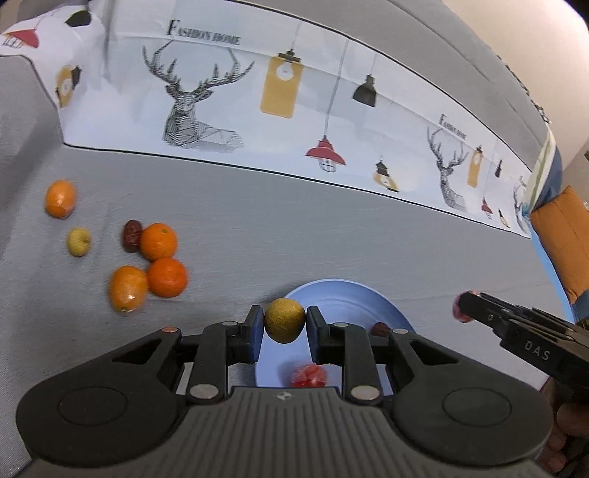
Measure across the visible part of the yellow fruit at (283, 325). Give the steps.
Real size: about 2.5 cm
Opposite edges: (282, 343), (287, 298)
Size in pixels = sqrt((287 - 282)^2 + (343 - 298)^2) = 45 px
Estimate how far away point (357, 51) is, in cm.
41.5
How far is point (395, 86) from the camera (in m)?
0.472
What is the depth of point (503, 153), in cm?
68.1
